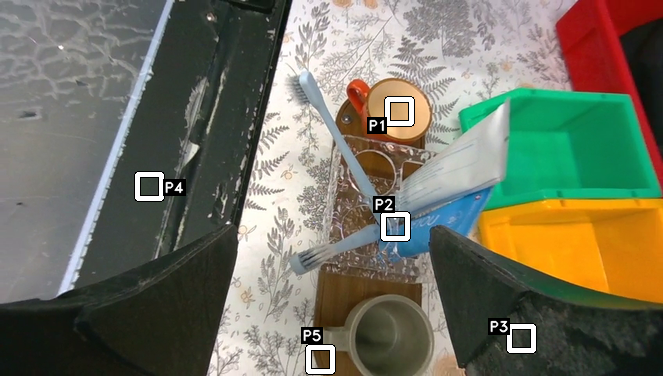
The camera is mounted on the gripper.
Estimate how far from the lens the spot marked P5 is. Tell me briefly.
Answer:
Estimated at 29.3 cm.
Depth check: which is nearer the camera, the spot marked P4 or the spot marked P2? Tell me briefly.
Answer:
Going with the spot marked P2.
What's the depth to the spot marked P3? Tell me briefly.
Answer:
7.7 cm.
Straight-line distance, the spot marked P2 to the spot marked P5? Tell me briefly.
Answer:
Estimated: 13.8 cm.
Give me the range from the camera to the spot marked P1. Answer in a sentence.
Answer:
The camera is 31.9 cm from the spot marked P1.
